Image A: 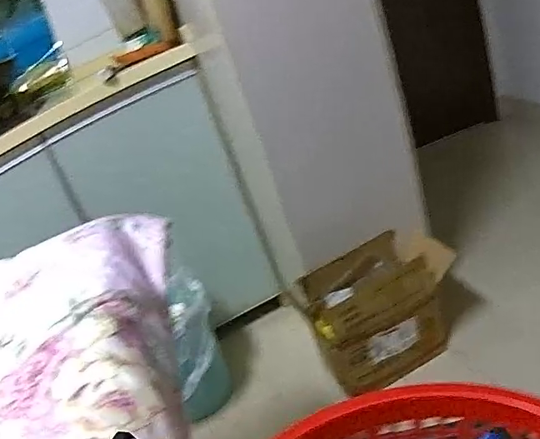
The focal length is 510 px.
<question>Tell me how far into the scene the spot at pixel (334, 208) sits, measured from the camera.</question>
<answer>About 1.087 m</answer>
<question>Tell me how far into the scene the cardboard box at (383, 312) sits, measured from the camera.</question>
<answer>About 1.016 m</answer>
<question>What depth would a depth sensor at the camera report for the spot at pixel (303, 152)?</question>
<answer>About 1.015 m</answer>
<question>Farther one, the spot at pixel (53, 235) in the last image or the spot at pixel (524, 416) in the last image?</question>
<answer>The spot at pixel (53, 235) in the last image</answer>
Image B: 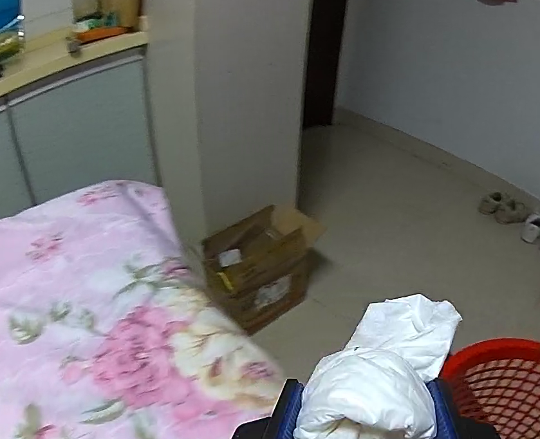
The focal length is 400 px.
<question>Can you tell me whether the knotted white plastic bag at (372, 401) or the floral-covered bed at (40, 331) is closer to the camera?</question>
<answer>The knotted white plastic bag</answer>
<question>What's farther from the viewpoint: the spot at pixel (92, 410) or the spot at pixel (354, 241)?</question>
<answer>The spot at pixel (354, 241)</answer>
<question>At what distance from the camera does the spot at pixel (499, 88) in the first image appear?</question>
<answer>About 2.213 m</answer>
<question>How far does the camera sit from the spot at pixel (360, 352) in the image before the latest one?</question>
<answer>About 1.027 m</answer>
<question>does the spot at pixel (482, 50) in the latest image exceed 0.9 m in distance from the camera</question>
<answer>Yes</answer>
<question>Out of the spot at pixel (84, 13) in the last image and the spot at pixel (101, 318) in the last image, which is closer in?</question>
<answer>The spot at pixel (101, 318) in the last image</answer>
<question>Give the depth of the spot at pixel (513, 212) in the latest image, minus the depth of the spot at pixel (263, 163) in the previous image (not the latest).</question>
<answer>0.483 m</answer>
